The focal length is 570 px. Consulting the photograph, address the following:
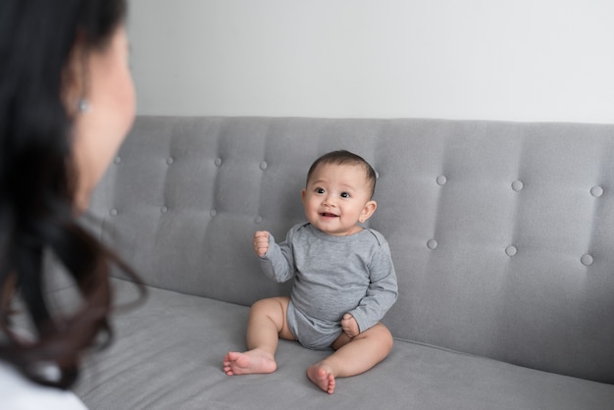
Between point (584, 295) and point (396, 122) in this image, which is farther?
point (396, 122)

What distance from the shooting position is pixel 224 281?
191 centimetres

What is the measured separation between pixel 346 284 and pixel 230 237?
0.48 m

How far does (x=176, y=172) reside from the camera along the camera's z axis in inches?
81.7

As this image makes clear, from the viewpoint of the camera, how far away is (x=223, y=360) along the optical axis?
1.47m

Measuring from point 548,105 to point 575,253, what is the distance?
1.55ft

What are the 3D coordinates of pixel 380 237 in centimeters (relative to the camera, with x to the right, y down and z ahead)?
(21, 10, 165)

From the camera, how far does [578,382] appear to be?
137 centimetres

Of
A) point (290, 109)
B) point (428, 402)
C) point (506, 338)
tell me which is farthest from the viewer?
point (290, 109)

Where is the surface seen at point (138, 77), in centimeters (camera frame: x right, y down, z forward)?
(-76, -57, 255)

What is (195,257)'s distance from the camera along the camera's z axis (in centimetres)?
197

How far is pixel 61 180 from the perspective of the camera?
52 centimetres

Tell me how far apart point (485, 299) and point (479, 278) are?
0.19 feet

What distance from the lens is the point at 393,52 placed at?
1.88m

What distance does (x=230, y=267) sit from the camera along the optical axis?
189 cm

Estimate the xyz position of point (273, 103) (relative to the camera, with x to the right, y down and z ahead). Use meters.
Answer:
(-0.13, -0.39, 2.16)

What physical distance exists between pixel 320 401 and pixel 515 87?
1.09 m

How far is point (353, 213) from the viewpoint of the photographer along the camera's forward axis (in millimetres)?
1606

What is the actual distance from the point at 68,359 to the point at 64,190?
0.16m

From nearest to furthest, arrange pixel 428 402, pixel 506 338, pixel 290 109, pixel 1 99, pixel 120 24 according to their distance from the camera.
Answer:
pixel 1 99 < pixel 120 24 < pixel 428 402 < pixel 506 338 < pixel 290 109

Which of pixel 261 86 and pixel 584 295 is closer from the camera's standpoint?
pixel 584 295

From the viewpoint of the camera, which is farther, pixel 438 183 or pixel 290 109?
pixel 290 109

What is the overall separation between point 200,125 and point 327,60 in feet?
1.68
